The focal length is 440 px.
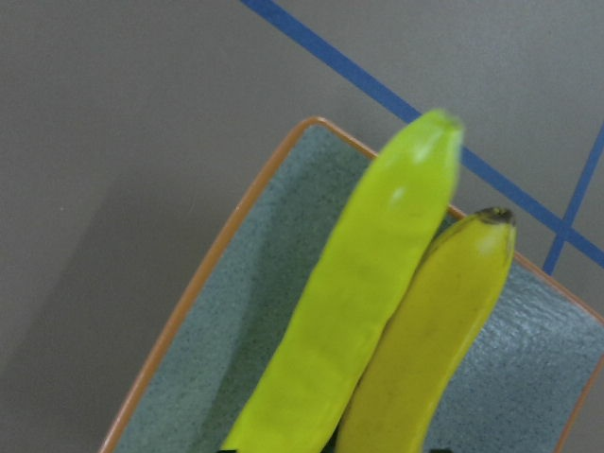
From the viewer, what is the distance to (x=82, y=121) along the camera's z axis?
7.58 inches

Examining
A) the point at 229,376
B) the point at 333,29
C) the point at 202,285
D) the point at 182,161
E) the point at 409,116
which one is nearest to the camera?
the point at 202,285

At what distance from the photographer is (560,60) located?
291 mm

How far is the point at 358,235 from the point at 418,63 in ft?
0.464

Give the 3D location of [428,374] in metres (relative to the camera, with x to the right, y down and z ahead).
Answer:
(0.049, 0.057, 0.168)

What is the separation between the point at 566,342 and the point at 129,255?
22.3 cm

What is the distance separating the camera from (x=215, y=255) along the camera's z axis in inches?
6.09

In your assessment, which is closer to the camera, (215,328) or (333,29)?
(215,328)

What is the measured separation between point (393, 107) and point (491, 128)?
7.2 centimetres

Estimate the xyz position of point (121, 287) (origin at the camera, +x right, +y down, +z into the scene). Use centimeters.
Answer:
(-8.3, 2.8, 20.2)

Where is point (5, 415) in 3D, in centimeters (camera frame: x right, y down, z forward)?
(-12.9, 8.2, 18.8)

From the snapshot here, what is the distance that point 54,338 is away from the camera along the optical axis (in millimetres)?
194

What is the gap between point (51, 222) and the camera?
0.626 ft

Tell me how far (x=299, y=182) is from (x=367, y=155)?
0.030 metres

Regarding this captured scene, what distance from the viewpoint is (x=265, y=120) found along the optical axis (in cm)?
22.2

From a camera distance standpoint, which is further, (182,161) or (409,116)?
(409,116)

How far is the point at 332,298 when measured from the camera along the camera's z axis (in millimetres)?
160

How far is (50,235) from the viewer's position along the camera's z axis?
191 mm

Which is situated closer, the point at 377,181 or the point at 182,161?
the point at 377,181

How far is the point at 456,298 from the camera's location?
16.8 cm

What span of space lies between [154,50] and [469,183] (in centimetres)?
19.2

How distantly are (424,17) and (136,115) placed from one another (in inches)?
6.66

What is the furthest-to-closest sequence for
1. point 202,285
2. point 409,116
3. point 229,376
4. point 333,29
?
1. point 409,116
2. point 333,29
3. point 229,376
4. point 202,285
